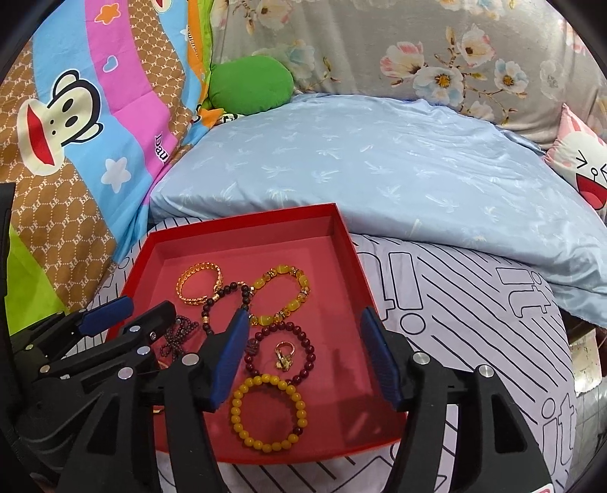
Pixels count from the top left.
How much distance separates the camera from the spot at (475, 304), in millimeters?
202 mm.
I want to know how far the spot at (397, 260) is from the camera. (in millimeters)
255 mm.
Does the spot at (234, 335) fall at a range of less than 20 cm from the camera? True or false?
True.
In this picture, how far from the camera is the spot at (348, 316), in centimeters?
21.3 cm.
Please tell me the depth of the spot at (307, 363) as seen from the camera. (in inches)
7.0 in.
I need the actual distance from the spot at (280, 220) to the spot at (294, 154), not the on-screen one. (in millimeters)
197 mm.
